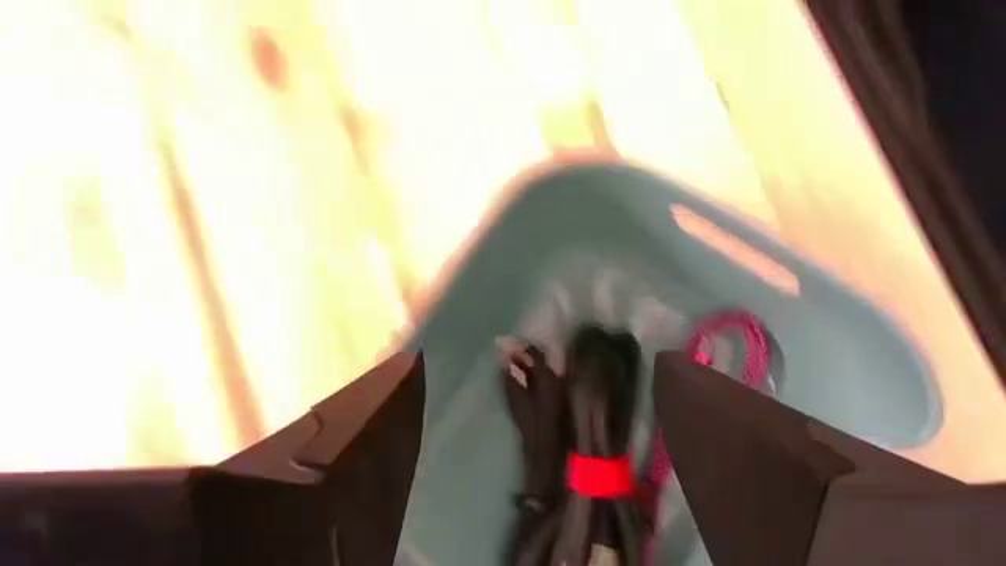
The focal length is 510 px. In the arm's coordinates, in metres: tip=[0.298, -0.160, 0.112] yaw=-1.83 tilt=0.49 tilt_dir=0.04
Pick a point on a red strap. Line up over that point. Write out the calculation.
Red strap: pixel (599, 474)
Where the gripper would land: (571, 360)
Gap right in the picture ≈ 0.011 m
Gap up in the picture ≈ -0.046 m
Picture right, in the arm's axes = (cos(yaw), sin(yaw)) = (cos(-1.83), sin(-1.83)) = (-0.256, -0.967)
Picture up, in the arm's axes = (-sin(yaw), cos(yaw)) = (0.967, -0.256)
Move = gap right × picture right + gap up × picture up = 0.011 × (-0.256, -0.967) + (-0.046) × (0.967, -0.256) = (-0.047, 0.001) m
Goal = tip + move = (0.298, -0.160) + (-0.047, 0.001) = (0.251, -0.159) m
Length of the move = √((-0.047)² + 0.001²) = 0.047 m
Lined up to begin with (within 0.02 m)? 0.047 ≥ 0.02, so no
